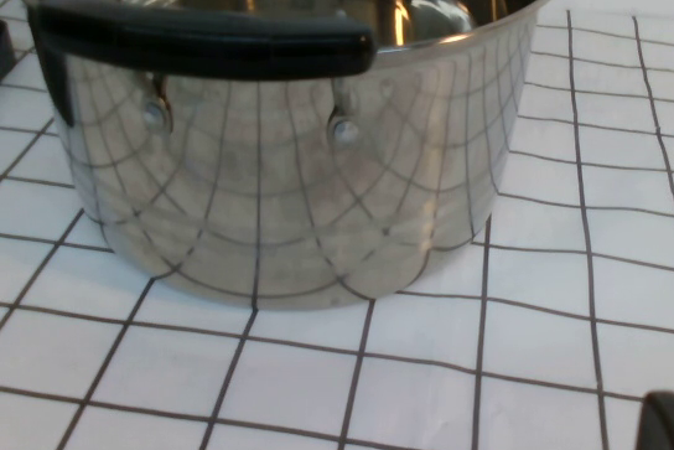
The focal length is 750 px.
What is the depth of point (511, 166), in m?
0.399
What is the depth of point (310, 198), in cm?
27.3
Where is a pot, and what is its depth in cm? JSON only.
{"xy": [288, 104], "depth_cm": 23.7}
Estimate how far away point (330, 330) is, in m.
0.309
